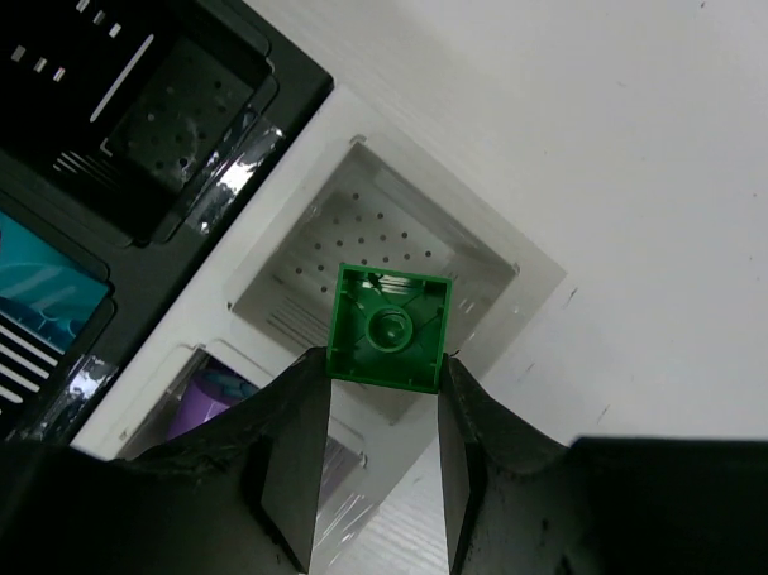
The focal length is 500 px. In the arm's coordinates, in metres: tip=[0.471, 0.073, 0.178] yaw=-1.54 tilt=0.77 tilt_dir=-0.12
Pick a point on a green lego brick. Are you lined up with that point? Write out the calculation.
Green lego brick: pixel (390, 326)
Spot straight below the gripper: (383, 363)
Error right in the image: about 0.002 m
Error up in the image: about 0.012 m
Image right, in the arm's axes = (cos(yaw), sin(yaw)) = (cos(-1.54), sin(-1.54)) = (0.031, -1.000)
Image up, in the arm's axes = (-sin(yaw), cos(yaw)) = (1.000, 0.031)
Move = error right * image right + error up * image up = 0.002 * (0.031, -1.000) + 0.012 * (1.000, 0.031) = (0.012, -0.002) m
Target = tip + move = (0.471, 0.073) + (0.012, -0.002) = (0.483, 0.071) m
Length of the move = sqrt(0.012^2 + (-0.002)^2) = 0.012 m
Lined up (within 0.02 m)? 0.012 < 0.02, so yes
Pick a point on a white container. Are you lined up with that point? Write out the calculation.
White container: pixel (494, 257)
Spot straight below the gripper: (383, 363)
Error right in the image: about 0.046 m
Error up in the image: about 0.031 m
Image right, in the arm's axes = (cos(yaw), sin(yaw)) = (cos(-1.54), sin(-1.54)) = (0.031, -1.000)
Image up, in the arm's axes = (-sin(yaw), cos(yaw)) = (1.000, 0.031)
Move = error right * image right + error up * image up = 0.046 * (0.031, -1.000) + 0.031 * (1.000, 0.031) = (0.032, -0.045) m
Target = tip + move = (0.471, 0.073) + (0.032, -0.045) = (0.503, 0.028) m
Length of the move = sqrt(0.032^2 + (-0.045)^2) = 0.055 m
Lined up (within 0.02 m)? 0.055 >= 0.02, so no
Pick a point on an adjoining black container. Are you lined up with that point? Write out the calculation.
Adjoining black container: pixel (290, 95)
Spot straight below the gripper: (383, 363)
Error right in the image: about -0.027 m
Error up in the image: about 0.085 m
Image right, in the arm's axes = (cos(yaw), sin(yaw)) = (cos(-1.54), sin(-1.54)) = (0.031, -1.000)
Image up, in the arm's axes = (-sin(yaw), cos(yaw)) = (1.000, 0.031)
Move = error right * image right + error up * image up = -0.027 * (0.031, -1.000) + 0.085 * (1.000, 0.031) = (0.084, 0.030) m
Target = tip + move = (0.471, 0.073) + (0.084, 0.030) = (0.555, 0.103) m
Length of the move = sqrt(0.084^2 + 0.030^2) = 0.089 m
Lined up (within 0.02 m)? 0.089 >= 0.02, so no
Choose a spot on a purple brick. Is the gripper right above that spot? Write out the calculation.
Purple brick: pixel (208, 391)
Spot straight below the gripper: (383, 363)
Error right in the image: about -0.072 m
Error up in the image: about -0.030 m
Image right, in the arm's axes = (cos(yaw), sin(yaw)) = (cos(-1.54), sin(-1.54)) = (0.031, -1.000)
Image up, in the arm's axes = (-sin(yaw), cos(yaw)) = (1.000, 0.031)
Move = error right * image right + error up * image up = -0.072 * (0.031, -1.000) + (-0.030) * (1.000, 0.031) = (-0.032, 0.071) m
Target = tip + move = (0.471, 0.073) + (-0.032, 0.071) = (0.439, 0.144) m
Length of the move = sqrt((-0.032)^2 + 0.071^2) = 0.078 m
Lined up (within 0.02 m)? 0.078 >= 0.02, so no
